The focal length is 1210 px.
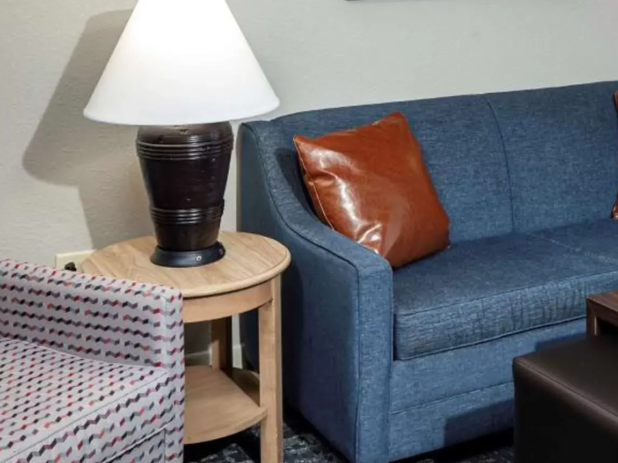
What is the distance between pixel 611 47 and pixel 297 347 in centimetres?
178

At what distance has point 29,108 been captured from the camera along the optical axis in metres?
3.50

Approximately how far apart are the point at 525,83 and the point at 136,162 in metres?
1.39

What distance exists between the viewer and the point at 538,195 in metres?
3.78

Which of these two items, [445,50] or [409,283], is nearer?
[409,283]

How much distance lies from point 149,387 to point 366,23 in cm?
163

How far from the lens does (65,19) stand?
349cm

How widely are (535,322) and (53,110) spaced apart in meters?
1.49

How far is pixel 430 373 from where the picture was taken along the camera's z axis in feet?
10.0

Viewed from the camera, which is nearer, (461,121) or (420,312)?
(420,312)

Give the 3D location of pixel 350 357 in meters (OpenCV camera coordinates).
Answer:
(0.11, 0.31, 2.99)

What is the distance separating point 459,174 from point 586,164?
0.48m

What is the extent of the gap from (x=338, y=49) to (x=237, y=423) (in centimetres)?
130

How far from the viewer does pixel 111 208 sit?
3.66 meters

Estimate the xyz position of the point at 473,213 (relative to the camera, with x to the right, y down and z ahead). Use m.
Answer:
(0.51, -0.05, 3.68)

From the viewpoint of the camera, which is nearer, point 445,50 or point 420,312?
point 420,312

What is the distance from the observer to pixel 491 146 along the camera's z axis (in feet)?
12.3

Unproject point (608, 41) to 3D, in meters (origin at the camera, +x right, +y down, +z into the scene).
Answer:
(1.09, -0.69, 4.28)

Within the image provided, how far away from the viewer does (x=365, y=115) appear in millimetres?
3688

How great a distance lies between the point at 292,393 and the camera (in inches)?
135

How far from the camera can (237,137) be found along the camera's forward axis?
3.73 m
